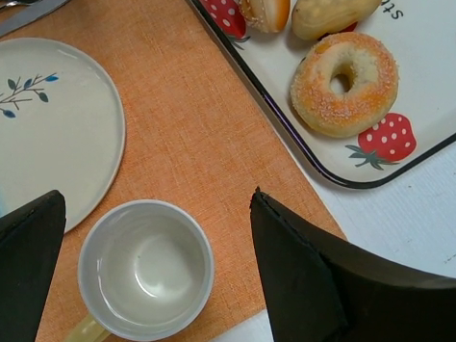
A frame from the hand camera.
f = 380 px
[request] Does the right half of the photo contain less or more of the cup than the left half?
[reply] less
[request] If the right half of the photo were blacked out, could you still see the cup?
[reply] yes
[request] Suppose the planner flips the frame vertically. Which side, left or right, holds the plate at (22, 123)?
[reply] left
